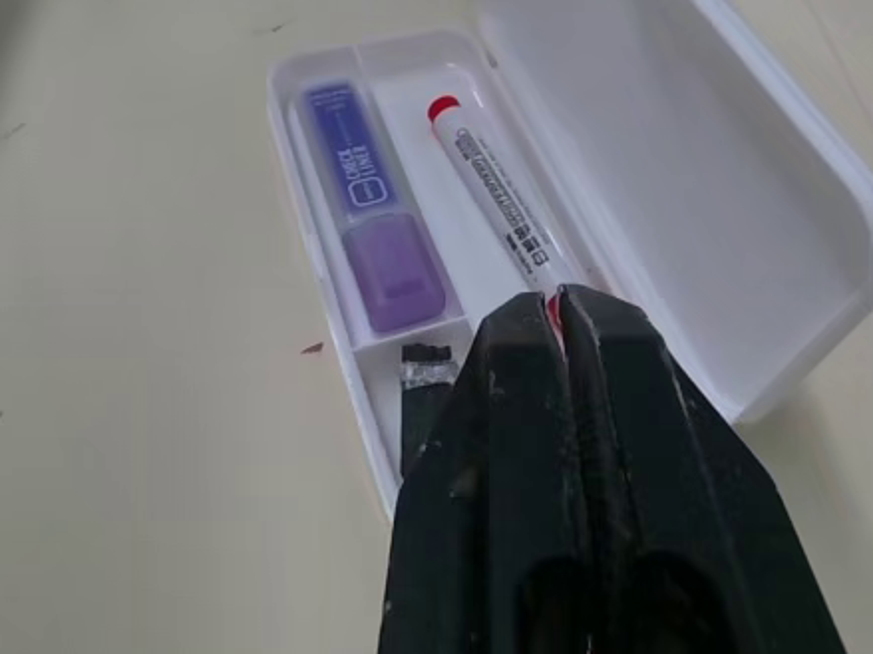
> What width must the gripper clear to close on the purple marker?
2.5 centimetres
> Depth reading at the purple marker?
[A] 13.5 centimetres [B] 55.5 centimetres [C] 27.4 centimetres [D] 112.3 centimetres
C
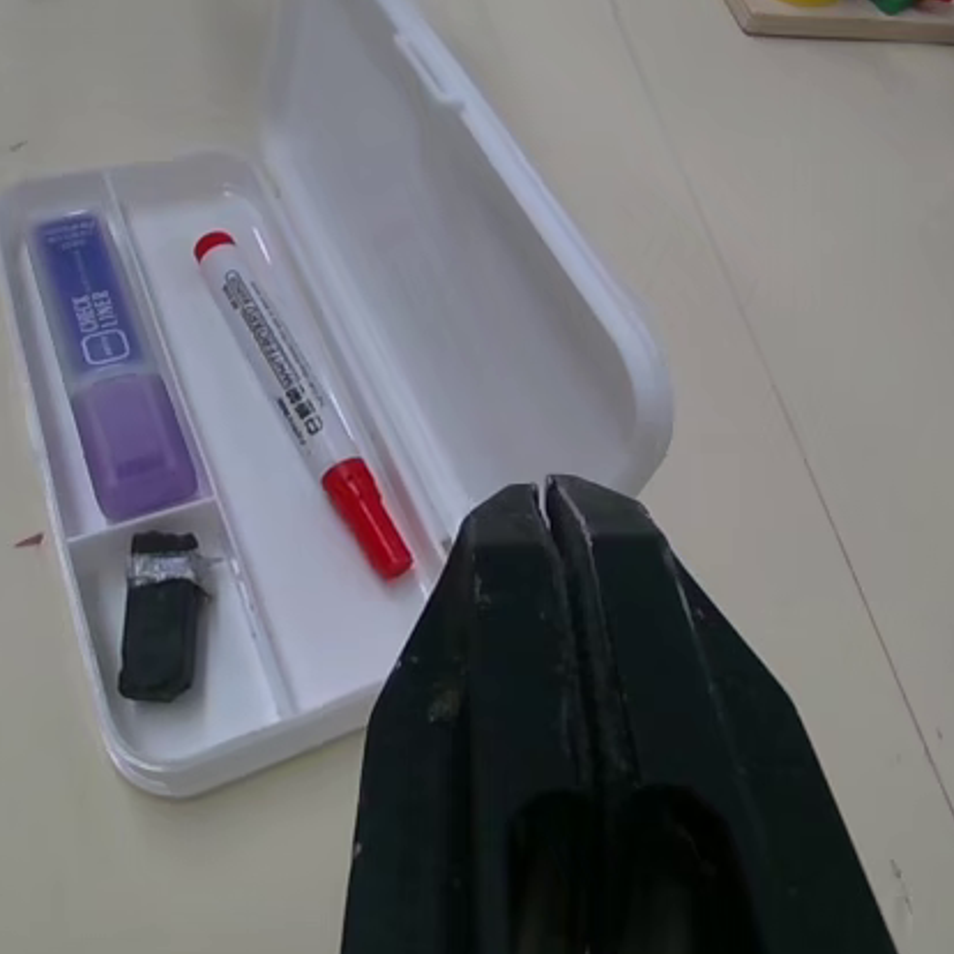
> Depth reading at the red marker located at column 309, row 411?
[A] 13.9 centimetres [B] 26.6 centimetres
B
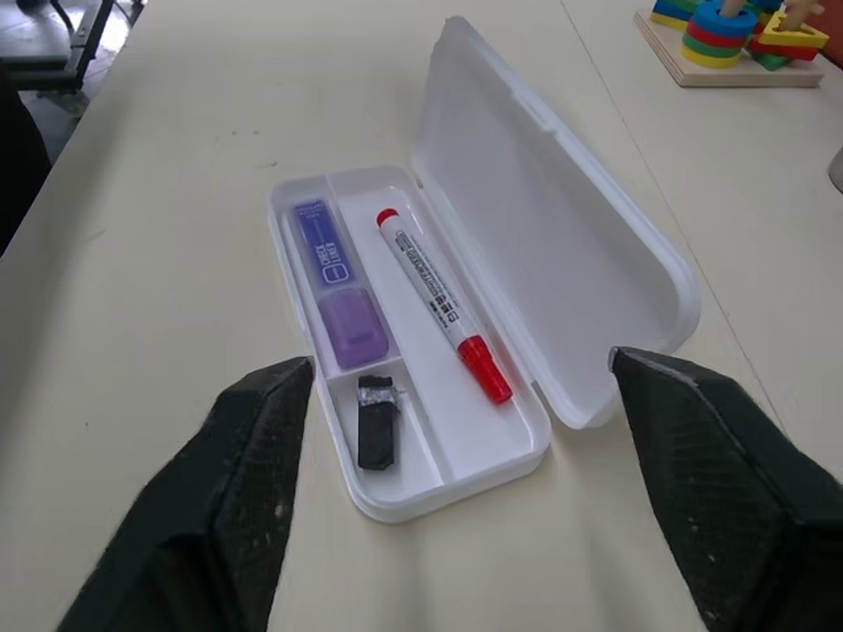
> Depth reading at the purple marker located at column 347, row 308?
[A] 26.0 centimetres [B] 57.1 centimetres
A
